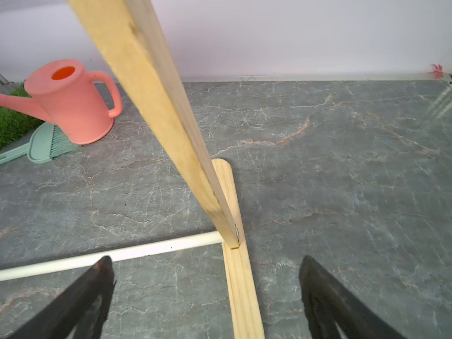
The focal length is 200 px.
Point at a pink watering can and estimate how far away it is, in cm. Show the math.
Location: (66, 101)
Opposite edges: (42, 120), (64, 59)
Size in pixels = sqrt((64 - 42)^2 + (120 - 59)^2) = 65 px
True size ≈ 11.0 cm
Distance = focal length * true size / size in pixels = 200 * 11.0 / 65 = 33.8 cm
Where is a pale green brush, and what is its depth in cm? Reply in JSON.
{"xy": [50, 143], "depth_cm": 41.5}
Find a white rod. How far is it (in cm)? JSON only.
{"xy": [201, 239], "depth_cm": 25.7}
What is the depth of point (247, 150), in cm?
32.9
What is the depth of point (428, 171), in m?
0.260
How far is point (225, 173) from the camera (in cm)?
29.9
